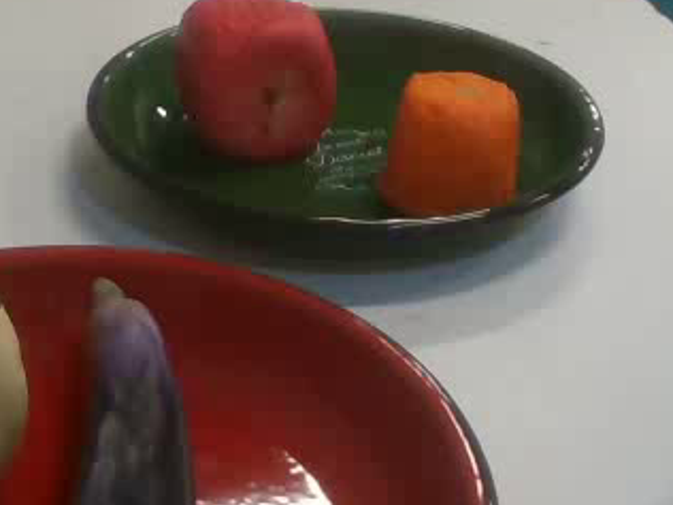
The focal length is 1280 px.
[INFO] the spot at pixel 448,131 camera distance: 0.521 m
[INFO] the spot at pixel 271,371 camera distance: 0.419 m
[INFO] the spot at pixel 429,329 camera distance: 0.476 m
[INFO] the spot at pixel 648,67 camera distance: 0.709 m
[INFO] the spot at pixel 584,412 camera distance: 0.439 m
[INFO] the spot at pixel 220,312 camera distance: 0.429 m
